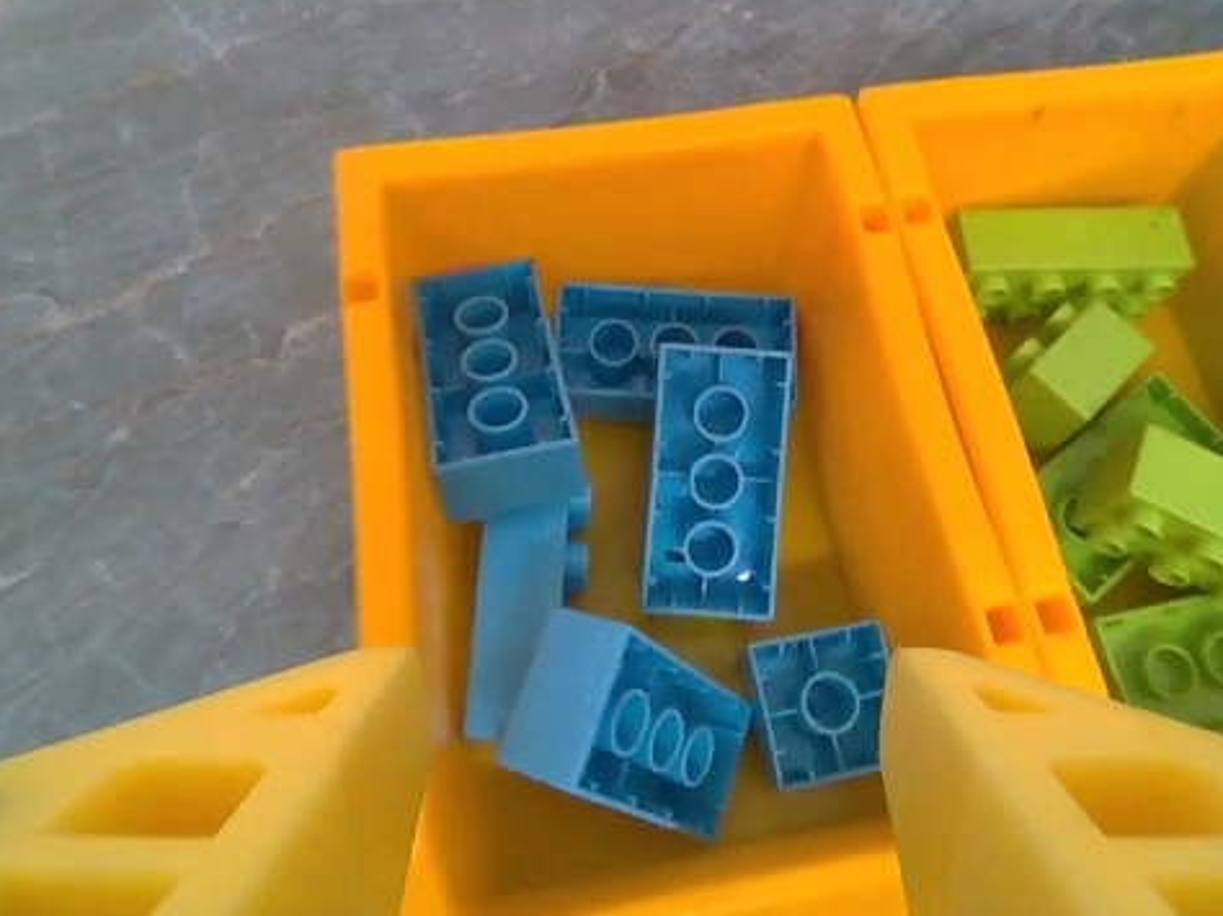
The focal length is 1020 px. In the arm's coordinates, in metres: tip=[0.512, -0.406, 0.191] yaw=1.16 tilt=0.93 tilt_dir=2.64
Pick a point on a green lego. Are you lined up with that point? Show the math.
Green lego: pixel (1216, 525)
Where the gripper would land if lowered straight down: (596, 764)
Error right in the picture ~ 0.140 m
Error up in the picture ~ 0.049 m
Picture right, in the arm's axes = (cos(yaw), sin(yaw)) = (cos(1.16), sin(1.16)) = (0.399, 0.917)
Picture up, in the arm's axes = (-sin(yaw), cos(yaw)) = (-0.917, 0.399)
Move = error right * picture right + error up * picture up = 0.140 * (0.399, 0.917) + 0.049 * (-0.917, 0.399) = (0.011, 0.148) m
Target = tip + move = (0.512, -0.406) + (0.011, 0.148) = (0.523, -0.258) m
Distance to move = sqrt(0.011**2 + 0.148**2) = 0.148 m
Lined up (within 0.02 m)? 0.148 >= 0.02, so no
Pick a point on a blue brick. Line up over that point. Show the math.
Blue brick: pixel (615, 723)
Where the gripper would land if lowered straight down: (596, 764)
Error right in the picture ~ 0.004 m
Error up in the picture ~ 0.007 m
Picture right, in the arm's axes = (cos(yaw), sin(yaw)) = (cos(1.16), sin(1.16)) = (0.399, 0.917)
Picture up, in the arm's axes = (-sin(yaw), cos(yaw)) = (-0.917, 0.399)
Move = error right * picture right + error up * picture up = 0.004 * (0.399, 0.917) + 0.007 * (-0.917, 0.399) = (-0.005, 0.006) m
Target = tip + move = (0.512, -0.406) + (-0.005, 0.006) = (0.507, -0.400) m
Distance to move = sqrt((-0.005)**2 + 0.006**2) = 0.008 m
Lined up before moving (within 0.02 m)? 0.008 < 0.02, so yes
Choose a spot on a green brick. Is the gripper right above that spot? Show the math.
Green brick: pixel (1206, 667)
Where the gripper would land if lowered straight down: (596, 764)
Error right in the picture ~ 0.152 m
Error up in the picture ~ 0.024 m
Picture right, in the arm's axes = (cos(yaw), sin(yaw)) = (cos(1.16), sin(1.16)) = (0.399, 0.917)
Picture up, in the arm's axes = (-sin(yaw), cos(yaw)) = (-0.917, 0.399)
Move = error right * picture right + error up * picture up = 0.152 * (0.399, 0.917) + 0.024 * (-0.917, 0.399) = (0.039, 0.149) m
Target = tip + move = (0.512, -0.406) + (0.039, 0.149) = (0.551, -0.257) m
Distance to move = sqrt(0.039**2 + 0.149**2) = 0.154 m
Lined up (within 0.02 m)? 0.154 >= 0.02, so no
